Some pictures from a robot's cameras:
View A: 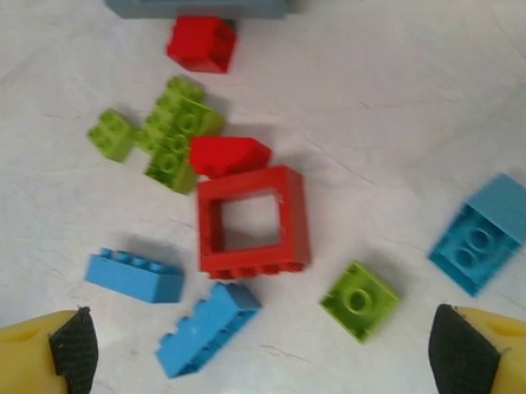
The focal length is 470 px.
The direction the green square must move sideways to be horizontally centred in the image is right.
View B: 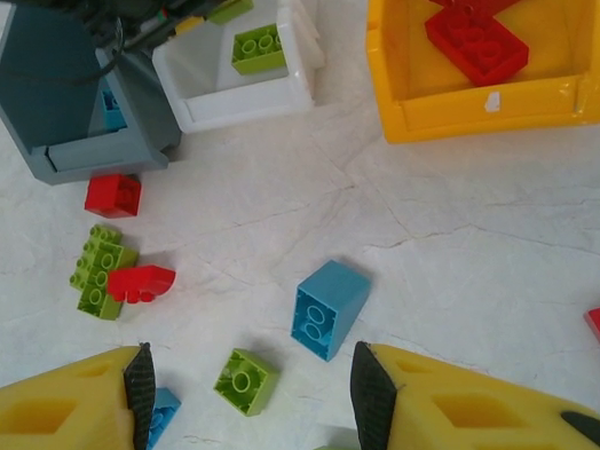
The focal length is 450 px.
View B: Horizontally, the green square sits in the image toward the left.
